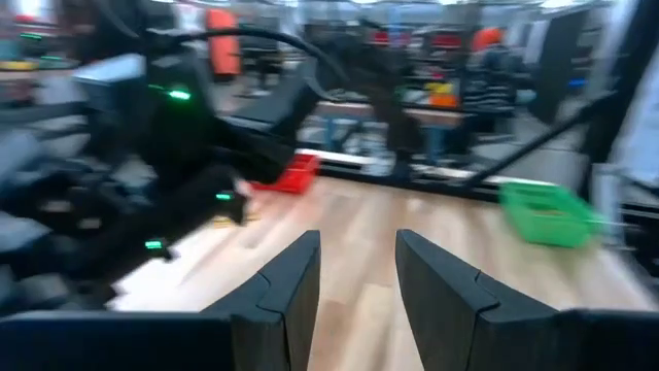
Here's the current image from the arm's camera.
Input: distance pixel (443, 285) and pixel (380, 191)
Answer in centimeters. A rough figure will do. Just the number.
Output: 67
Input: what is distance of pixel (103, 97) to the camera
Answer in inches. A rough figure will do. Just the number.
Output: 8
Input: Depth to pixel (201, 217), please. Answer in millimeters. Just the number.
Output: 248
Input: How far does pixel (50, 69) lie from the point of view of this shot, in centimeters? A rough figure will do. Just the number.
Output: 293
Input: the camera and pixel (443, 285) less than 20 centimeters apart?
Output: yes
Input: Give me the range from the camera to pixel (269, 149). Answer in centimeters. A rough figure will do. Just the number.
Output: 28
